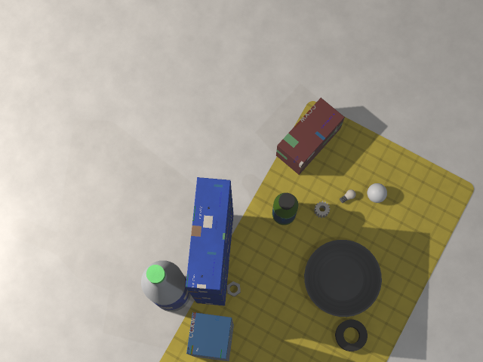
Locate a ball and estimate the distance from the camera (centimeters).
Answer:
(376, 192), 163.6 centimeters

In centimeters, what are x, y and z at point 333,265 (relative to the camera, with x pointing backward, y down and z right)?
(-163.8, 16.9, 18.4)

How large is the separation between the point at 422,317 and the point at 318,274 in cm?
22.0

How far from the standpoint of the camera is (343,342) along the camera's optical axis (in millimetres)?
1588

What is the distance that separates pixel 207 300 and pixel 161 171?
0.30 meters

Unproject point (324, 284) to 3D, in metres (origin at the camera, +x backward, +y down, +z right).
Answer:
(-1.629, 0.206, 0.164)

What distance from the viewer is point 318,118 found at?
1.63 m

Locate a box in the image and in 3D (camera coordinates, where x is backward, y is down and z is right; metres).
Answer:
(210, 241), at (-1.352, 0.100, -0.050)

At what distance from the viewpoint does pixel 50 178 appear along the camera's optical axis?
1.69 m

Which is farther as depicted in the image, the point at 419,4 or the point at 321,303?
the point at 419,4

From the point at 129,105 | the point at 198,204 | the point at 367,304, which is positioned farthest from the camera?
the point at 129,105

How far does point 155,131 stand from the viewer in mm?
1712

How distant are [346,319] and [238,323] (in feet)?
0.70

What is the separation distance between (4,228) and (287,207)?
582 mm

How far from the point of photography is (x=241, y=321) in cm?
161.8

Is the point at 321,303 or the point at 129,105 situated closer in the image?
the point at 321,303

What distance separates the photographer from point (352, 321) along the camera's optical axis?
1597mm

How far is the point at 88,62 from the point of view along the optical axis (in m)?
1.75

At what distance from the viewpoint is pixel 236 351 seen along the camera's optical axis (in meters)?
1.60
